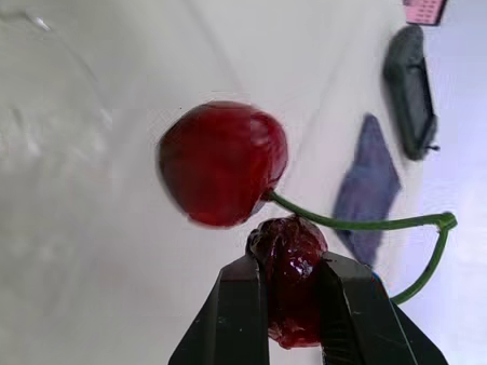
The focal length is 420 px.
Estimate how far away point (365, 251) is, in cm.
54.9
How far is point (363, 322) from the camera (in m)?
0.067
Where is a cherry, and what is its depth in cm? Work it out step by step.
Pixel: (222, 154)
Edge pixels: (178, 205), (268, 115)
Size in the image = sqrt((268 - 178)^2 + (205 - 115)^2) = 127 px
Real size ≈ 3.2 cm
Depth = focal length * real size / size in the image = 420 * 3.2 / 127 = 10.6 cm
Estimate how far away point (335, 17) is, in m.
0.445
